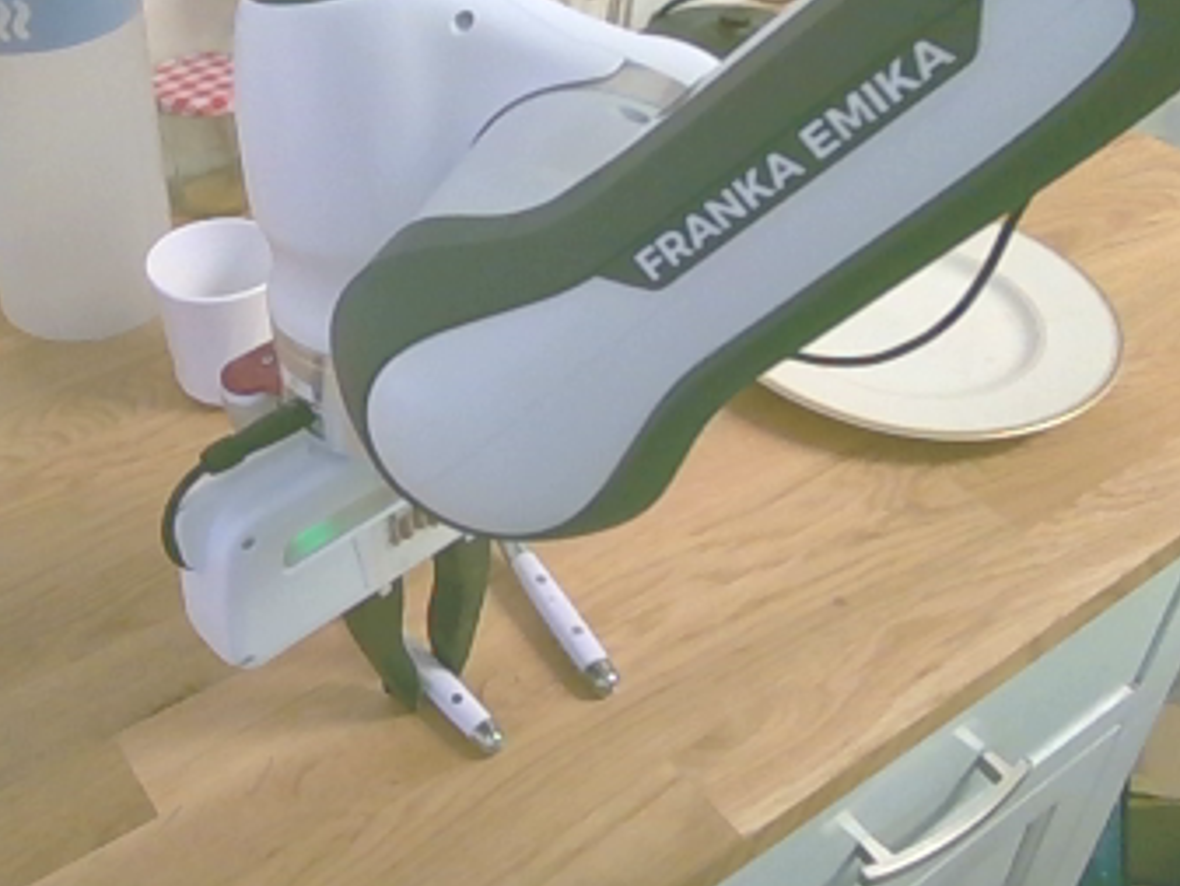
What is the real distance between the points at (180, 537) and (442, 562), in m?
0.147
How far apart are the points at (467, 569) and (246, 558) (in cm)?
13.3
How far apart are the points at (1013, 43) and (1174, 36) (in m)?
0.029
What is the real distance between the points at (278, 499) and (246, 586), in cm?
3.5
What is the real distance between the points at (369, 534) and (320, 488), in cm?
3.9
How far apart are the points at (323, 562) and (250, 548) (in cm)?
3.9
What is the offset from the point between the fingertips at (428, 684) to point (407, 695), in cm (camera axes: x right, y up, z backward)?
-0.9, 0.2, 2.7
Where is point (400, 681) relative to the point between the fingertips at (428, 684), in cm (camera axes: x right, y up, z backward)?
-1.2, 1.0, 3.5
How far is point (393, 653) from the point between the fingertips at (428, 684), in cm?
5.6
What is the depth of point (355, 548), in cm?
52.7
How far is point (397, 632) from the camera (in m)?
0.581
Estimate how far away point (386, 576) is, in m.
0.547
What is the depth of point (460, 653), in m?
0.623
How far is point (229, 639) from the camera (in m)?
0.504
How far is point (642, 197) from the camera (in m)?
0.310
